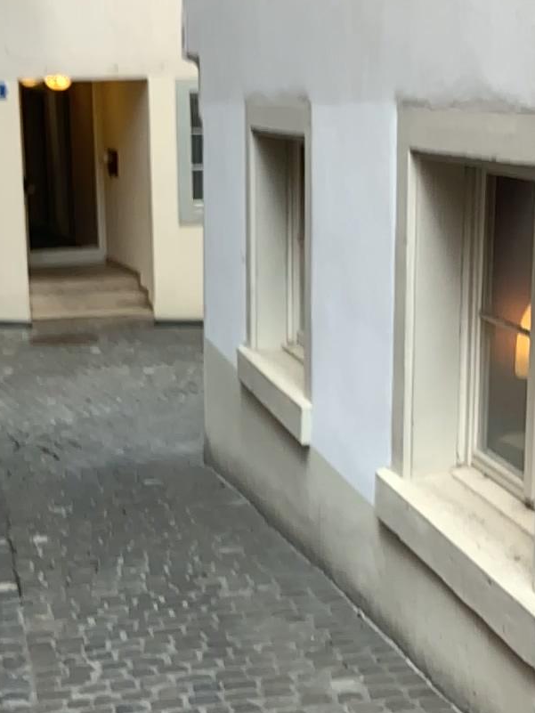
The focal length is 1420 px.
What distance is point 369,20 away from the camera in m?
4.56

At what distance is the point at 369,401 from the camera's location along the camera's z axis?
180 inches

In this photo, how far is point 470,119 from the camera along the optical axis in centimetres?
421

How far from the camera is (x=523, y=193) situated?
4510 millimetres

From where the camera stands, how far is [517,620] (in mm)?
3588

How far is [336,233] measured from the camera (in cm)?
483

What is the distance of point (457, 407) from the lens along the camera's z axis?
453 centimetres
